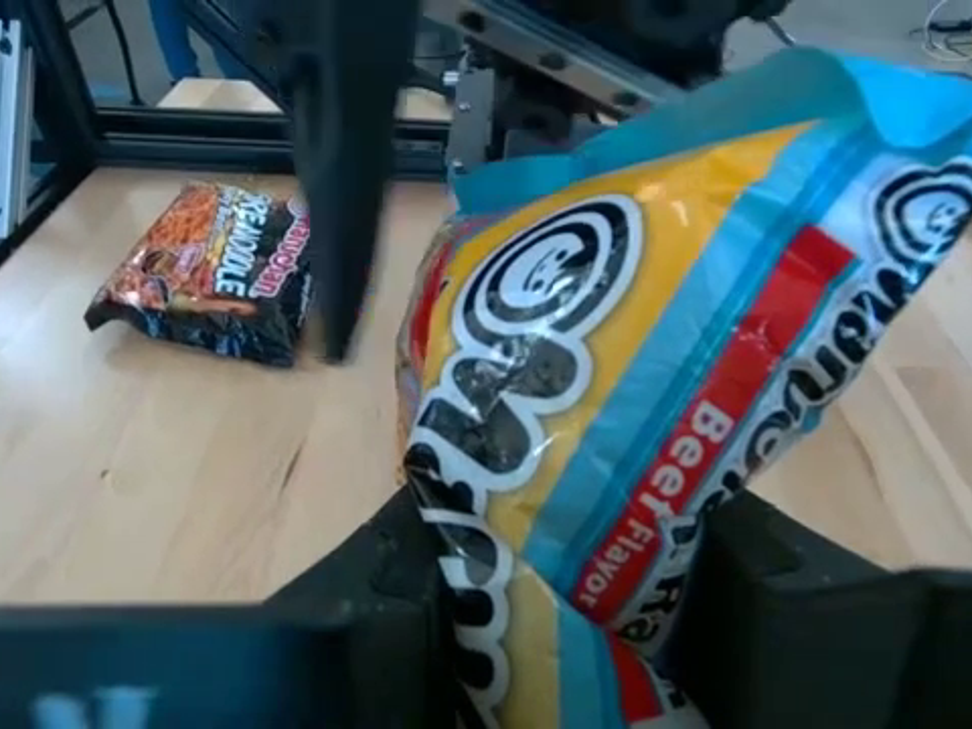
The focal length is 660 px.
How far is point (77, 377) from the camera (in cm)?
35.3
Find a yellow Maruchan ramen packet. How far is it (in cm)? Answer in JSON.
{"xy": [671, 272], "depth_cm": 6.8}
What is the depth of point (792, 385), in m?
0.067
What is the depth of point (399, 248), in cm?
45.5
